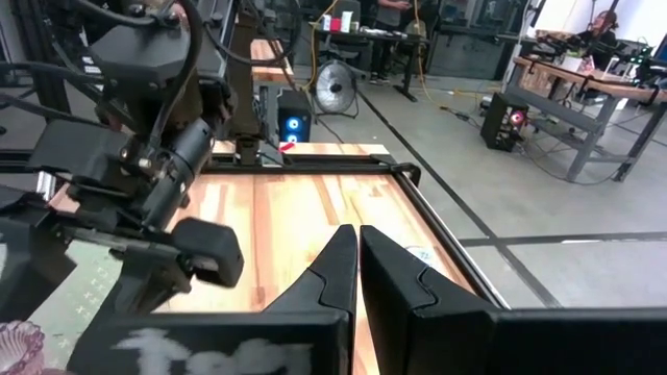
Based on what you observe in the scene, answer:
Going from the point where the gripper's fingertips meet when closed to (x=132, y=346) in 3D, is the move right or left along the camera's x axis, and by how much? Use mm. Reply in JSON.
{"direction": "left", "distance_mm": 30}

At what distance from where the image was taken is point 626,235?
229.8 centimetres

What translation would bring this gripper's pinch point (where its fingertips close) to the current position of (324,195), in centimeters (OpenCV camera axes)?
(-2.5, 0.4, 64.8)

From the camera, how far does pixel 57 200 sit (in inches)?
23.83

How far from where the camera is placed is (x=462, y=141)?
3.464 metres

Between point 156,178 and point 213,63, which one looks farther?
point 213,63

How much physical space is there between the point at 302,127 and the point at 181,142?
2154 mm

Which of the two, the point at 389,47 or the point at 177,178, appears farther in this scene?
the point at 389,47

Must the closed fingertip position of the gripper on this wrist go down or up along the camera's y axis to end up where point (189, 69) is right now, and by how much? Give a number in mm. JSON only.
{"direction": "up", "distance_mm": 100}

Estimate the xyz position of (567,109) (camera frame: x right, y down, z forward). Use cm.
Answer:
(207.4, -66.2, 295.3)

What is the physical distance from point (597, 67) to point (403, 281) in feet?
13.035

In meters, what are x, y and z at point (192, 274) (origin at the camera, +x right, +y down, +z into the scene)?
(-0.101, 0.065, 0.245)

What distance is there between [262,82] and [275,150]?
0.838 meters

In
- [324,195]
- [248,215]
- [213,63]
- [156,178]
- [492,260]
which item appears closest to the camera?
[156,178]

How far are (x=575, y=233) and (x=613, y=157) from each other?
4.251 ft

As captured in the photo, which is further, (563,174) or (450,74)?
(450,74)

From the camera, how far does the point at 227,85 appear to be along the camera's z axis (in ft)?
1.071

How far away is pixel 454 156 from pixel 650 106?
1686mm

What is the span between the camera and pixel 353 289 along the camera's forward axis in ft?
0.219

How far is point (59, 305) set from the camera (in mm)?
428

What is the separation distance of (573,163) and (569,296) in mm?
1713

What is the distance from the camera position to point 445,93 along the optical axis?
5.011 metres

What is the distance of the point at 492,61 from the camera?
5011 millimetres

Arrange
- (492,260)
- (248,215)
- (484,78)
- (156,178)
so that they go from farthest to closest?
1. (484,78)
2. (492,260)
3. (248,215)
4. (156,178)

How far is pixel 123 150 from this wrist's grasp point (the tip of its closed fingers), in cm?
17.3

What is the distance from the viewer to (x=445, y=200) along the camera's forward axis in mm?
2427

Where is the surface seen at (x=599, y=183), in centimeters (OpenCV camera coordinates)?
(238.5, -1.3, 298.4)
